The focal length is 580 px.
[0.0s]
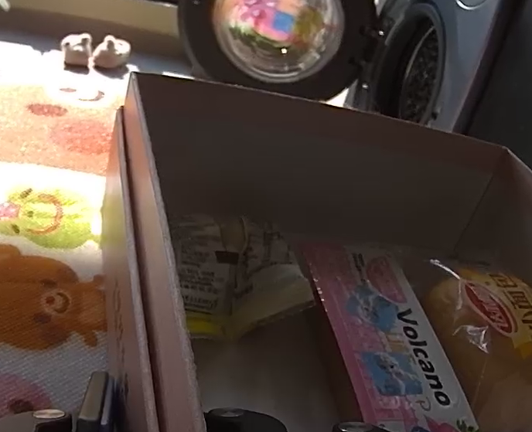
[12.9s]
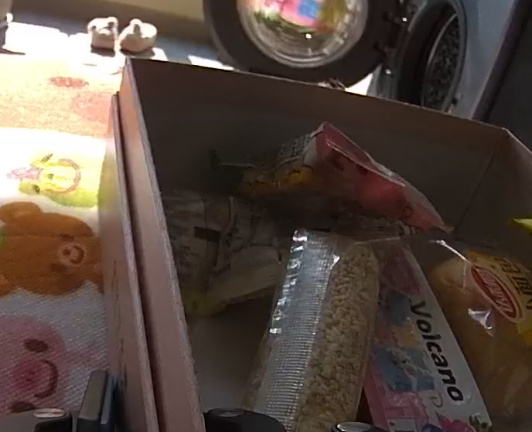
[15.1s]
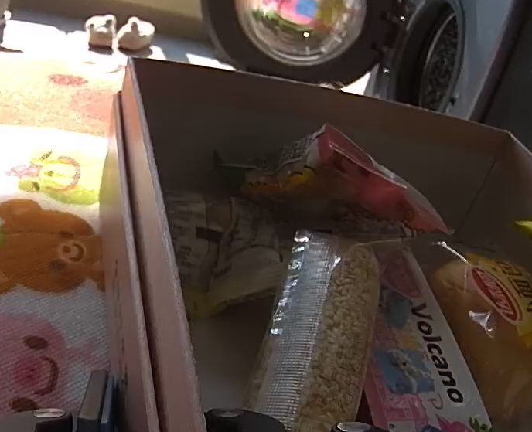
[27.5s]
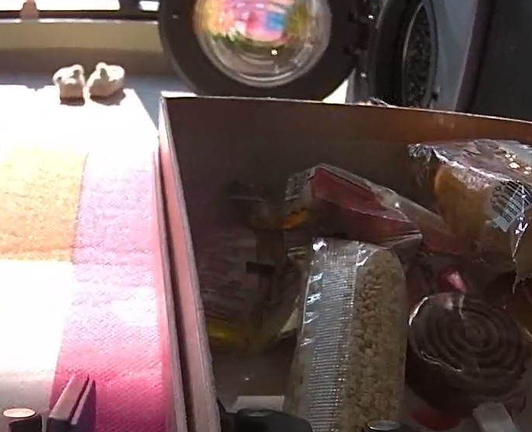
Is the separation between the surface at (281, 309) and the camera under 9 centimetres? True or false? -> False
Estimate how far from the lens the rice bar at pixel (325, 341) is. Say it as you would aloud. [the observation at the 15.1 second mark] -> Sixteen centimetres
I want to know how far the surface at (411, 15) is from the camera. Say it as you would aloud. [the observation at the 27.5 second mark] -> One hundred sixteen centimetres
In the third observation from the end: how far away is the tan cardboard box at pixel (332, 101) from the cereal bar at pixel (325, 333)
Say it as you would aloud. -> Eleven centimetres
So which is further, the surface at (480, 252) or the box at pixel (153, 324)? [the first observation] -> The surface at (480, 252)
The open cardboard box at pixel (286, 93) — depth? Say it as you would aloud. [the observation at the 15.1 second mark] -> Twenty-three centimetres
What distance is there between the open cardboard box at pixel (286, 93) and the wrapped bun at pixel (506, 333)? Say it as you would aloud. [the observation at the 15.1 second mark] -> Thirteen centimetres
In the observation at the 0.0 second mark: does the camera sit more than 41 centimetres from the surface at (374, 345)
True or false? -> False
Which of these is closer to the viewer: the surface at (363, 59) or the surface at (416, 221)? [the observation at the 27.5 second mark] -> The surface at (416, 221)
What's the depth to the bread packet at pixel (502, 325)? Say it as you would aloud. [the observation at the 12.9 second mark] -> Twenty centimetres
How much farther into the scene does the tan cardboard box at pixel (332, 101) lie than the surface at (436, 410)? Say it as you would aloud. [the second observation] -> Seven centimetres
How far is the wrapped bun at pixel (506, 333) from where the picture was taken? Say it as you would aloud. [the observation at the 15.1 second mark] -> Twenty centimetres
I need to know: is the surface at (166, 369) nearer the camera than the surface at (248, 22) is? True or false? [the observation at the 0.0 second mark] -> True
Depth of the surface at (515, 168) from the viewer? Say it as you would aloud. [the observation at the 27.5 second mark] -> Twenty centimetres
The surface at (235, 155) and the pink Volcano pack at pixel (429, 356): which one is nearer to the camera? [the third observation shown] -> The pink Volcano pack at pixel (429, 356)
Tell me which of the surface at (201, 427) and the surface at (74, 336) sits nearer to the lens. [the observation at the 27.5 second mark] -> The surface at (201, 427)
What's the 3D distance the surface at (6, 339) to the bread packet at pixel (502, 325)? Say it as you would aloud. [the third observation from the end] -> Seventeen centimetres
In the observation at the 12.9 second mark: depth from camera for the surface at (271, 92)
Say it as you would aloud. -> Twenty-three centimetres
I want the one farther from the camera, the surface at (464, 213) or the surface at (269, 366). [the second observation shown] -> The surface at (464, 213)
